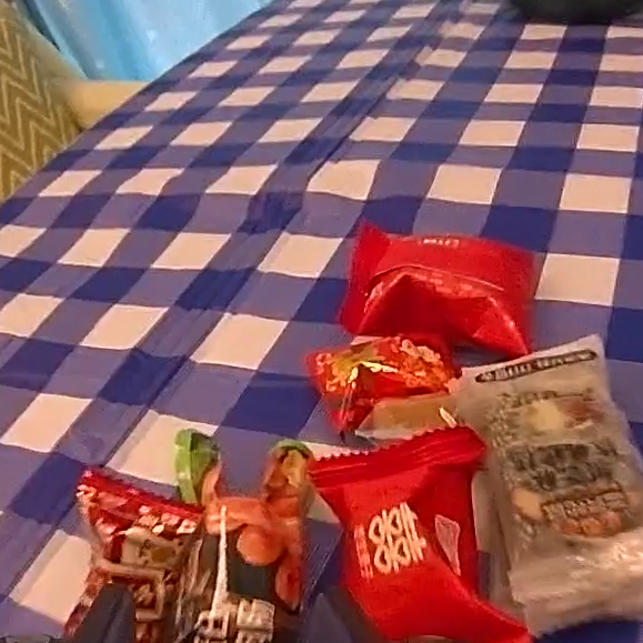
If the camera had to face away from the red foil pouch, which way would it rotate, left or right?

left

Cropping away the half of the image without the red foil pouch, which half would be kept, left or right?

right

